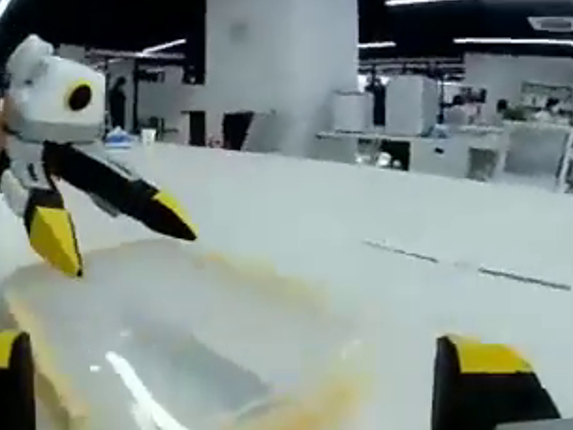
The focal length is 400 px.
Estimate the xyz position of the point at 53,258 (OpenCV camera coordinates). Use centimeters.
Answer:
(-13.1, 2.8, 19.8)

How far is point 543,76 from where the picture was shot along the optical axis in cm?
446.3

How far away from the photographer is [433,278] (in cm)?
41.8

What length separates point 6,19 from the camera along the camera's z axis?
400.2 centimetres

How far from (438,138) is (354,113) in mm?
696

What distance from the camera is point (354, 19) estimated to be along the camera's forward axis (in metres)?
3.464

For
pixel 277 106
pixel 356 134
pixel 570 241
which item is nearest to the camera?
pixel 570 241

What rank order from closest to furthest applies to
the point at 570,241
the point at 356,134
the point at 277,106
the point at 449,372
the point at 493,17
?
the point at 449,372
the point at 570,241
the point at 356,134
the point at 277,106
the point at 493,17

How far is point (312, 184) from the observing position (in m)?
0.927

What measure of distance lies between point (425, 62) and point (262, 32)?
2977 mm

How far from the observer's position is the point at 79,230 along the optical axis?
0.539m

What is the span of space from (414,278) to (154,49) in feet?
16.815

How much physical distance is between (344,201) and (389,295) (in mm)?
393

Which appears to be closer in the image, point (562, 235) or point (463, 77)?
point (562, 235)

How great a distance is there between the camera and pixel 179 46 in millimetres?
4446

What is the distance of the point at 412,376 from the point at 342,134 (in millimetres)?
2634

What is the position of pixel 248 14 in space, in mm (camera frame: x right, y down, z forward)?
(-294, -1750, 3139)

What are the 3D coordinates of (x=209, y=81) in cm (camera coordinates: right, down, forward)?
(-72.9, -128.4, 361.9)

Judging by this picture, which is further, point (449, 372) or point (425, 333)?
point (425, 333)

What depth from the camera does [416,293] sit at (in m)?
0.382

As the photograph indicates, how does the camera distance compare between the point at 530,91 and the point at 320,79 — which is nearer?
the point at 320,79

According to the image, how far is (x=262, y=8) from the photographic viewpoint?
303.9 centimetres

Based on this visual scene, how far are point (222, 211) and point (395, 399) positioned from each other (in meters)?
0.498
